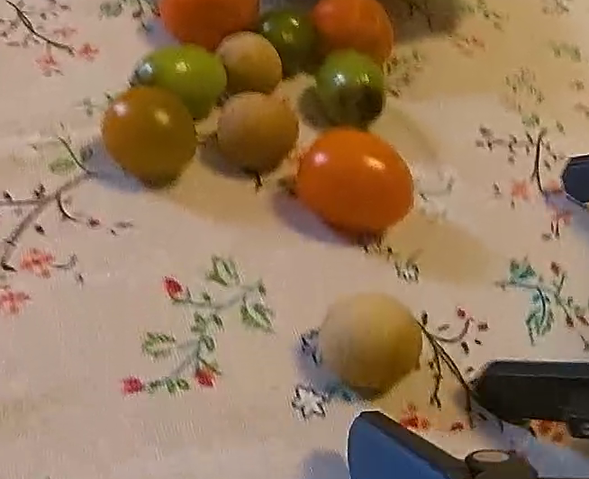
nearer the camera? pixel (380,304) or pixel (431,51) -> Pixel (380,304)
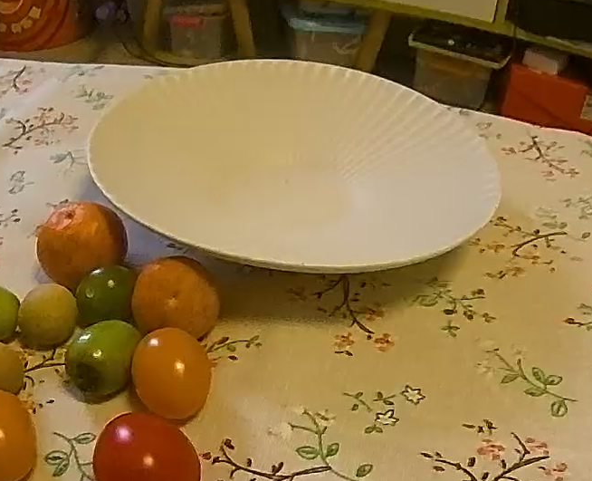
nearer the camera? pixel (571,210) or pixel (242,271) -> Pixel (242,271)
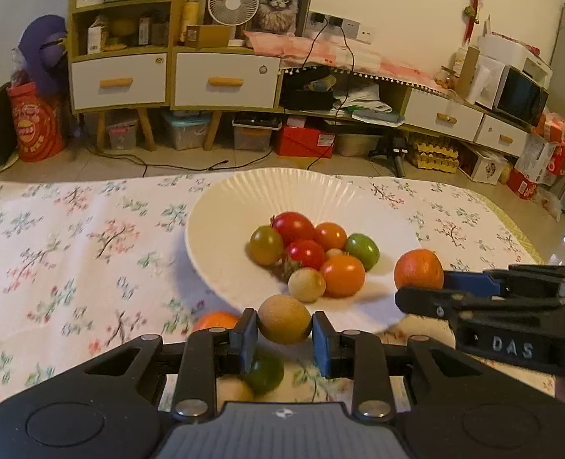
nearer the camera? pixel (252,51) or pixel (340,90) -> Pixel (252,51)
